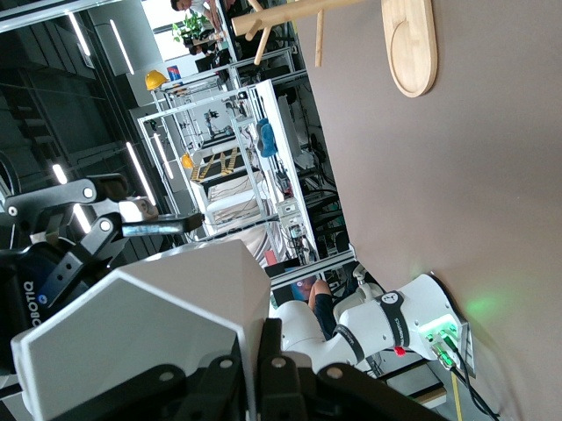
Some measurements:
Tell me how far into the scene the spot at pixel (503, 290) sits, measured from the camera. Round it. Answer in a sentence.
The camera is 58 cm from the spot at pixel (503, 290).
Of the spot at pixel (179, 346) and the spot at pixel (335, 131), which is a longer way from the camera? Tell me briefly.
The spot at pixel (335, 131), by depth.
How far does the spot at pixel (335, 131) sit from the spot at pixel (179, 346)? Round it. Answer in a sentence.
I'd say 112 cm.
